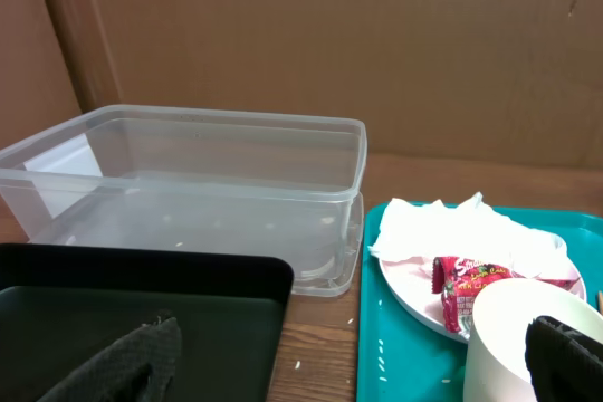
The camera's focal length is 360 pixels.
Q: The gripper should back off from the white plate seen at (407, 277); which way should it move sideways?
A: left
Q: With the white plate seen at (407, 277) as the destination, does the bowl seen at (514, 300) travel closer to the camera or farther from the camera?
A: farther
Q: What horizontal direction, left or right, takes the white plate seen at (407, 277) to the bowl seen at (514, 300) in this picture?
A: right
